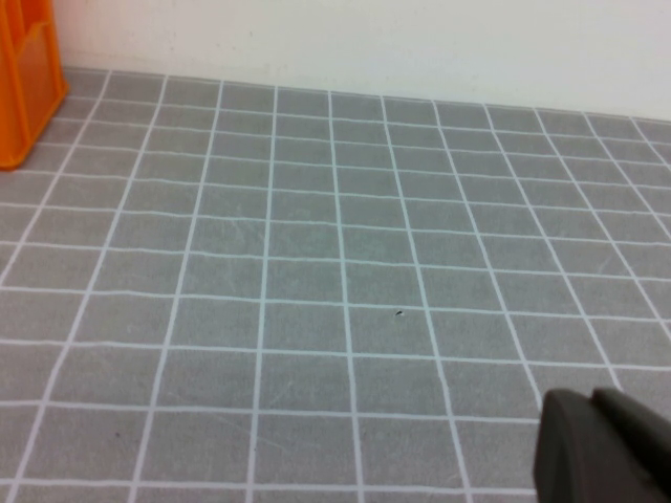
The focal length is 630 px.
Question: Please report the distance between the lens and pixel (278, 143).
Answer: roughly 19.3 inches

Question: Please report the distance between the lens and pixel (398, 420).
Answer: roughly 12.2 inches

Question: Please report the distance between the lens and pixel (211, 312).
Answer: roughly 13.7 inches

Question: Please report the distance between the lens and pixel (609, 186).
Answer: roughly 19.6 inches

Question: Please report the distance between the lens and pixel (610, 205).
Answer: roughly 18.8 inches

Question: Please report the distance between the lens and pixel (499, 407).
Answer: roughly 12.8 inches

